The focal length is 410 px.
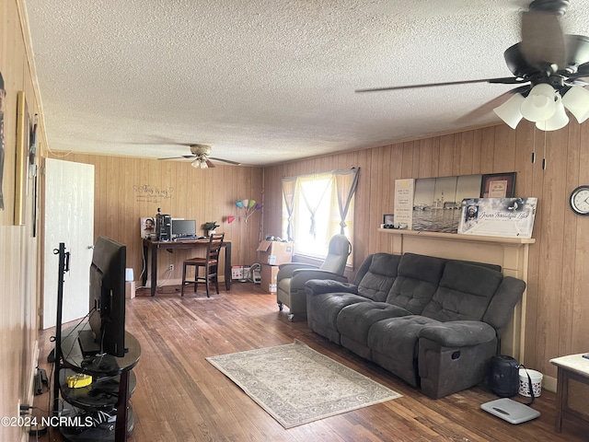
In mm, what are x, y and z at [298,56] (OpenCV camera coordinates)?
(23, -907, 2262)

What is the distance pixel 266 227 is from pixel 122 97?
495 cm

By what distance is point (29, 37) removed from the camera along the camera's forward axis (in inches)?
80.8

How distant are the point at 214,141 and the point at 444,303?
128 inches

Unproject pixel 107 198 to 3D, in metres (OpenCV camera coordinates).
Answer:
(-3.02, -0.36, 6.61)

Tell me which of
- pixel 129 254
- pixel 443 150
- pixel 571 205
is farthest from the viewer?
pixel 129 254

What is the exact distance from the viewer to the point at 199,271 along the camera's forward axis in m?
7.35

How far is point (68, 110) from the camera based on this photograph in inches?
141

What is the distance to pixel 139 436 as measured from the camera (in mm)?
2510

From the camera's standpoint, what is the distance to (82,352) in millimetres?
2338

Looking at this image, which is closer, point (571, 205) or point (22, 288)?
point (22, 288)

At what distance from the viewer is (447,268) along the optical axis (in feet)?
12.8

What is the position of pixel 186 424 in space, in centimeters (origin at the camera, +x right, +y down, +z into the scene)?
(-70, 132, 266)

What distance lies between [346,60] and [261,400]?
2.37m

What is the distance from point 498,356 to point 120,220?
18.9ft

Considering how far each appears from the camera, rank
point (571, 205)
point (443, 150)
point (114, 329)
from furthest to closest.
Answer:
point (443, 150) > point (571, 205) > point (114, 329)

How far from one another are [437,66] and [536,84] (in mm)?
678

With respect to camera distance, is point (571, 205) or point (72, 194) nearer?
point (571, 205)

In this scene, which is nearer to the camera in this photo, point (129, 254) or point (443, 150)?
point (443, 150)

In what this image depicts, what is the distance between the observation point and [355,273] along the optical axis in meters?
5.53

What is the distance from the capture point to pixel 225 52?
2232mm

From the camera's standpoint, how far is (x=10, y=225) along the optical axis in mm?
1544

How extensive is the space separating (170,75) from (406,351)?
8.65ft
